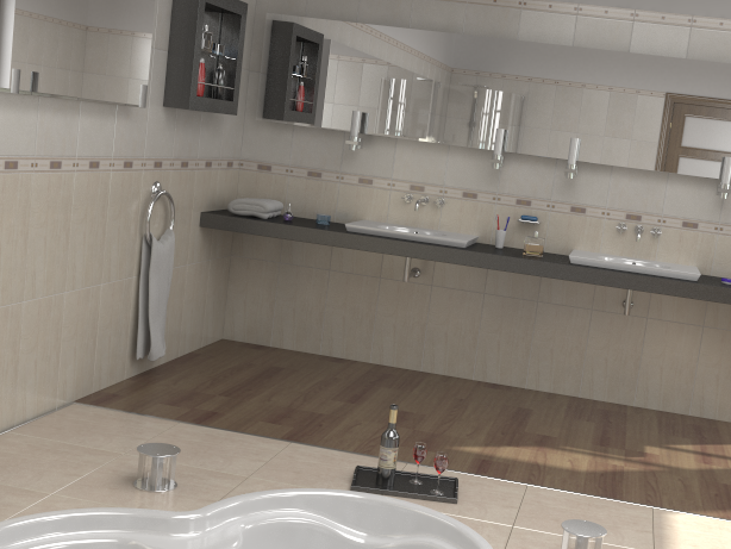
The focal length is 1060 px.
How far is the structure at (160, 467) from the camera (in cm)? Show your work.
Opposite edges: (158, 442), (158, 492)
Actual size ≈ 17.5 cm
Size in pixels = 492 - 442 = 50 px
Depth = focal length * actual size / size in pixels = 1060 * 17.5 / 50 = 371.0 cm
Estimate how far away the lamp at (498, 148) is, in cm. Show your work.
Opposite edges: (500, 127), (497, 169)
Actual size ≈ 23.0 cm
Size in pixels = sqrt((500 - 497)^2 + (169 - 127)^2) = 42 px
Depth = focal length * actual size / size in pixels = 1060 * 23.0 / 42 = 580.5 cm
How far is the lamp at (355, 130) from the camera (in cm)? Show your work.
Opposite edges: (360, 110), (352, 150)
Actual size ≈ 22.6 cm
Size in pixels = sqrt((360 - 352)^2 + (150 - 110)^2) = 41 px
Depth = focal length * actual size / size in pixels = 1060 * 22.6 / 41 = 584.3 cm
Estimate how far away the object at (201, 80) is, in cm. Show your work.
Opposite edges: (203, 58), (200, 97)
Actual size ≈ 19.1 cm
Size in pixels = sqrt((203 - 200)^2 + (97 - 58)^2) = 39 px
Depth = focal length * actual size / size in pixels = 1060 * 19.1 / 39 = 519.1 cm
